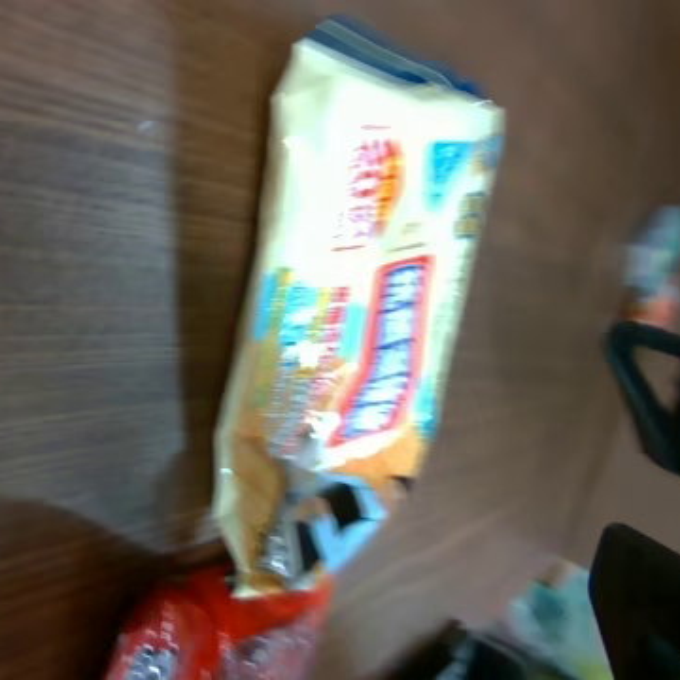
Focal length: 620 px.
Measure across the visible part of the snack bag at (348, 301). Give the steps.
Actual size: about 20.5 cm
Opposite edges: (288, 588), (401, 54)
Size in pixels = sqrt((401 - 288)^2 + (588 - 54)^2) = 546 px
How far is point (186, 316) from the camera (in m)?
0.206
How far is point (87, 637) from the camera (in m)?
0.223
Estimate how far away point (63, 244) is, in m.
0.166
